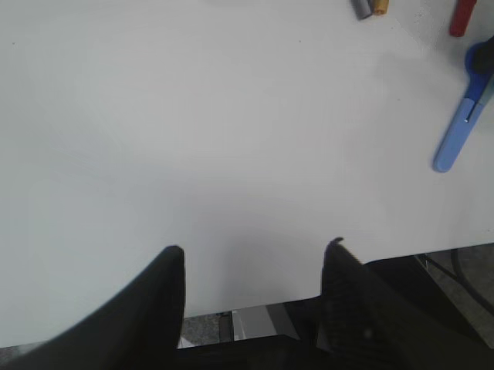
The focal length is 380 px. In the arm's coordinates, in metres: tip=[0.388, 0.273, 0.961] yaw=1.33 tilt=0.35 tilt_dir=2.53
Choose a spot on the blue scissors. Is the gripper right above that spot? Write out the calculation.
Blue scissors: pixel (479, 92)
Going straight down, the gripper lands at: (219, 199)
Gap right in the image ≈ 0.230 m
Gap up in the image ≈ 0.095 m
Image right, in the arm's axes = (cos(yaw), sin(yaw)) = (cos(1.33), sin(1.33)) = (0.238, 0.971)
Image up, in the arm's axes = (-sin(yaw), cos(yaw)) = (-0.971, 0.238)
Move = gap right × image right + gap up × image up = 0.230 × (0.238, 0.971) + 0.095 × (-0.971, 0.238) = (-0.038, 0.246) m
Target = tip + move = (0.388, 0.273) + (-0.038, 0.246) = (0.350, 0.519) m
Distance to move = √((-0.038)² + 0.246²) = 0.249 m
Lined up (within 0.02 m)? 0.249 ≥ 0.02, so no
